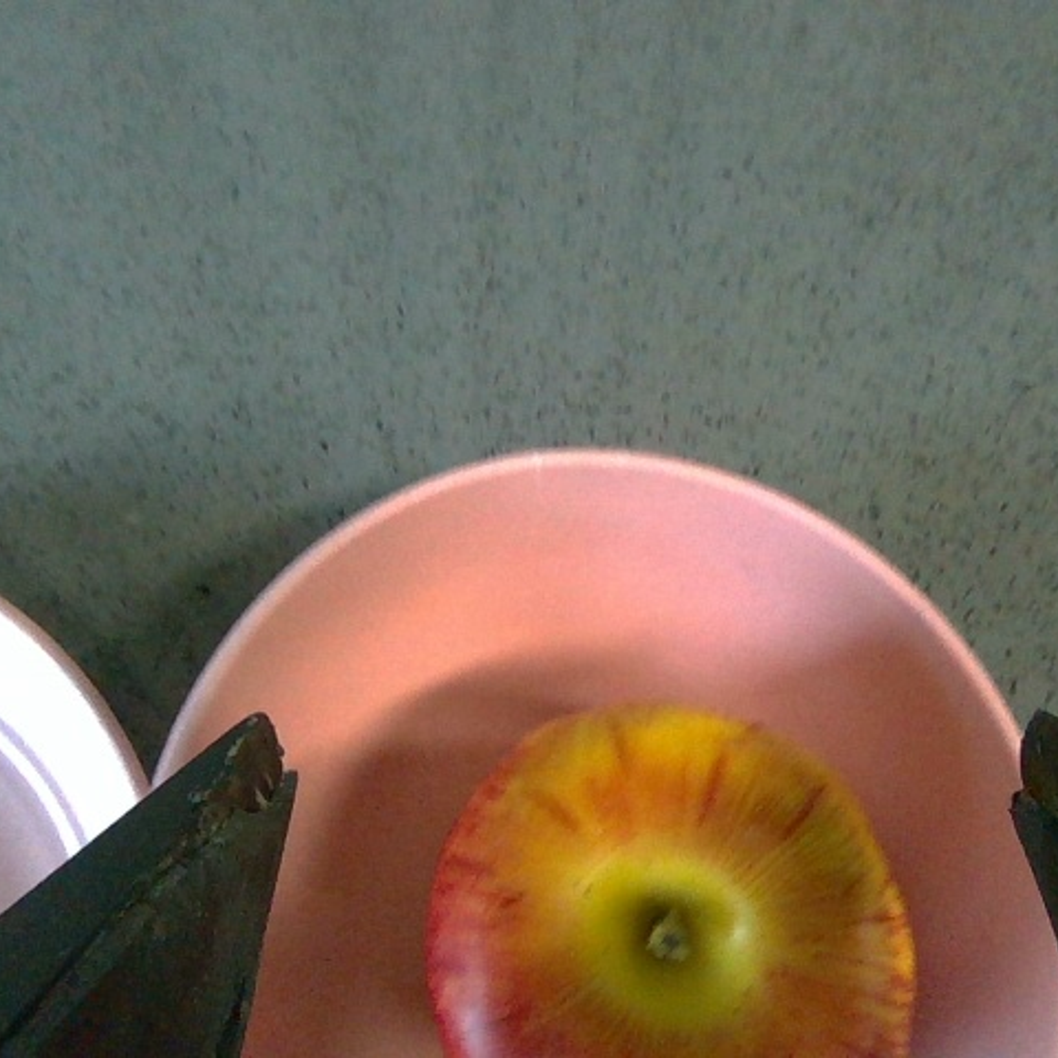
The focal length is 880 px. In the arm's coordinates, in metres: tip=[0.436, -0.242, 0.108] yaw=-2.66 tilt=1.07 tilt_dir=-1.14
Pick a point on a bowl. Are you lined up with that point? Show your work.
Bowl: at (580, 554)
Where the gripper would land if it went straight down: (604, 778)
Gap right in the image ≈ 0.000 m
Gap up in the image ≈ 0.047 m
Image right, in the arm's axes = (cos(yaw), sin(yaw)) = (cos(-2.66), sin(-2.66)) = (-0.886, -0.463)
Image up, in the arm's axes = (-sin(yaw), cos(yaw)) = (0.463, -0.886)
Move = gap right × image right + gap up × image up = 0.000 × (-0.886, -0.463) + 0.047 × (0.463, -0.886) = (0.022, -0.042) m
Target = tip + move = (0.436, -0.242) + (0.022, -0.042) = (0.458, -0.284) m
Length of the move = √(0.022² + (-0.042)²) = 0.047 m
Lined up (within 0.02 m)? 0.047 ≥ 0.02, so no
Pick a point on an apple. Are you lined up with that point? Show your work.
Apple: at (673, 913)
Where the gripper would land if it went straight down: (604, 778)
Gap right in the image ≈ 0.008 m
Gap up in the image ≈ -0.017 m
Image right, in the arm's axes = (cos(yaw), sin(yaw)) = (cos(-2.66), sin(-2.66)) = (-0.886, -0.463)
Image up, in the arm's axes = (-sin(yaw), cos(yaw)) = (0.463, -0.886)
Move = gap right × image right + gap up × image up = 0.008 × (-0.886, -0.463) + (-0.017) × (0.463, -0.886) = (-0.015, 0.011) m
Target = tip + move = (0.436, -0.242) + (-0.015, 0.011) = (0.421, -0.231) m
Length of the move = √((-0.015)² + 0.011²) = 0.019 m
Lined up (within 0.02 m)? 0.019 < 0.02, so yes
